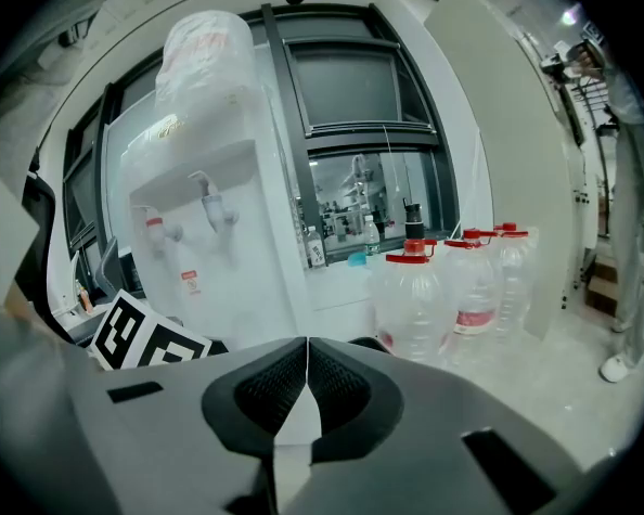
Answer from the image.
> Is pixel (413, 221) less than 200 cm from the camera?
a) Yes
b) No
a) Yes
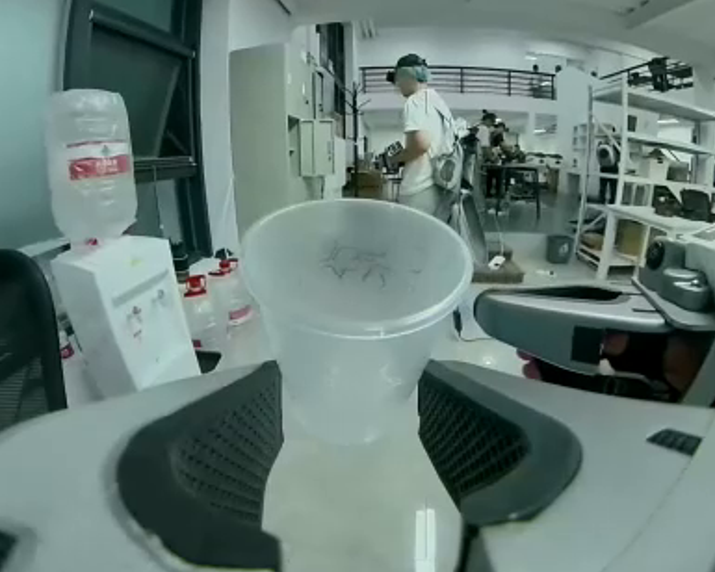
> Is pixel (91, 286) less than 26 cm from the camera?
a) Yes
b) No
b) No
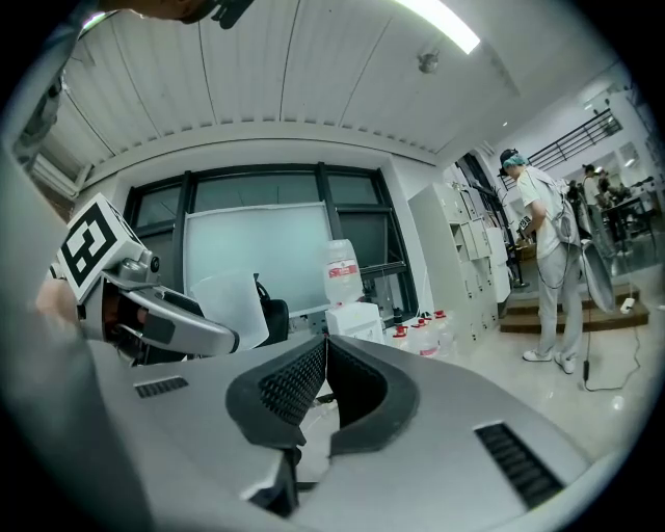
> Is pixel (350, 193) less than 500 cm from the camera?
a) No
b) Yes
b) Yes
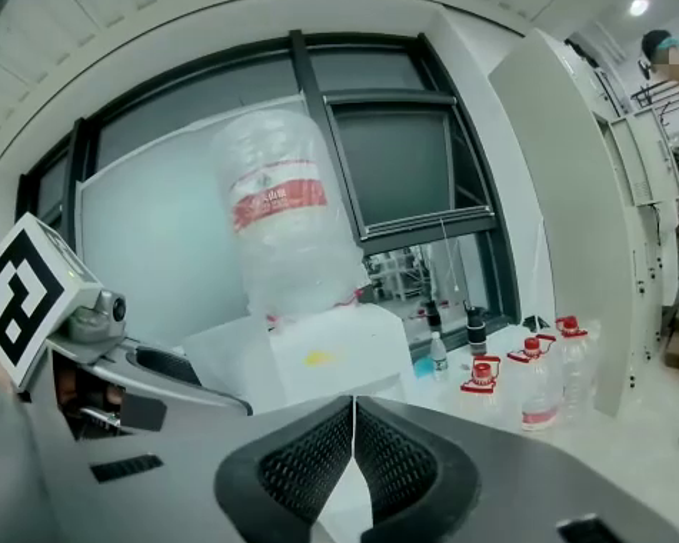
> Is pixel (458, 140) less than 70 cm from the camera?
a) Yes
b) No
b) No
